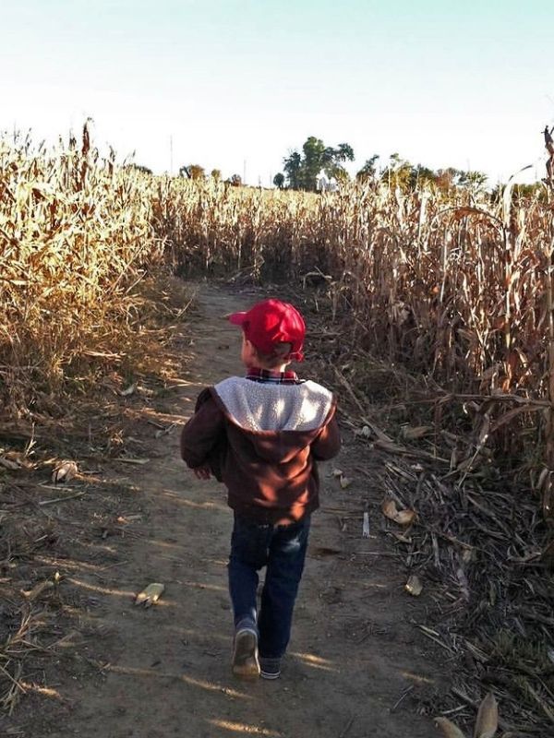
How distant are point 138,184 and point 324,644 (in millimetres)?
7867

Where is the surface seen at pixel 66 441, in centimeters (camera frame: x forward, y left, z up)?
(441, 130, -45)

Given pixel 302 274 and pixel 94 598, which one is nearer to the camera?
pixel 94 598

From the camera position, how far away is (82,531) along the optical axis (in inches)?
138

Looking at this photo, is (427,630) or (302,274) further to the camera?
(302,274)

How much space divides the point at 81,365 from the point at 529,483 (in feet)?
10.6

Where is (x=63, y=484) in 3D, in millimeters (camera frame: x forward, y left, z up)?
(3961, 1184, -642)

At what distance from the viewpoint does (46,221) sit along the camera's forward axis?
5738 millimetres

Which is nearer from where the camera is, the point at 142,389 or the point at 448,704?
the point at 448,704

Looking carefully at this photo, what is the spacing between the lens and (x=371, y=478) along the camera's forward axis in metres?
4.44

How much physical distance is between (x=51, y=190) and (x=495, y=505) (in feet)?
13.6

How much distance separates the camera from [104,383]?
5.29 metres

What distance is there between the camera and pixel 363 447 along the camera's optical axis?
4863mm

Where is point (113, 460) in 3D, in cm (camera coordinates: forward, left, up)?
(434, 100, -56)

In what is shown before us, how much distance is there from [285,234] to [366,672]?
969cm

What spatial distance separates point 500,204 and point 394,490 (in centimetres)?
206

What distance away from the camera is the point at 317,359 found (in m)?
6.78

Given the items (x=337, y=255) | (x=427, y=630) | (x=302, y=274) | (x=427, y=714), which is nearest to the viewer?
(x=427, y=714)

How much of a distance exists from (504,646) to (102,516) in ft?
6.69

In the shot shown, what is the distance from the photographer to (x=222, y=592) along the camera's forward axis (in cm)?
311

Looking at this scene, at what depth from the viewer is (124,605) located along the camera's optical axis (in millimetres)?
2938

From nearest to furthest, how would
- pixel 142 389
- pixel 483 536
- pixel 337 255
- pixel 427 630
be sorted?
pixel 427 630 < pixel 483 536 < pixel 142 389 < pixel 337 255

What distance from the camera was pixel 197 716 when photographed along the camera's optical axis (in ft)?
7.57
